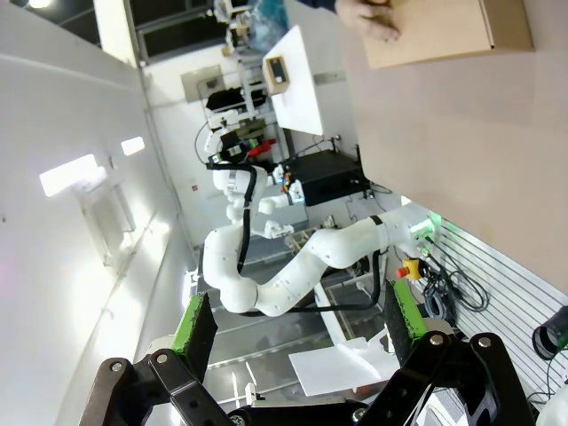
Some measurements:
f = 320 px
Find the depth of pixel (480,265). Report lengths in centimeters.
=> 77.8 cm
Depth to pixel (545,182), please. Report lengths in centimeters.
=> 37.8 cm
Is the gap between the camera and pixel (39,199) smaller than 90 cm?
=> no
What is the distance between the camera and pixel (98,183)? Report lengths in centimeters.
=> 291.7 cm
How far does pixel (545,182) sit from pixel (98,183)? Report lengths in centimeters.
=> 342.9 cm
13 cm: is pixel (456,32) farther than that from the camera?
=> yes
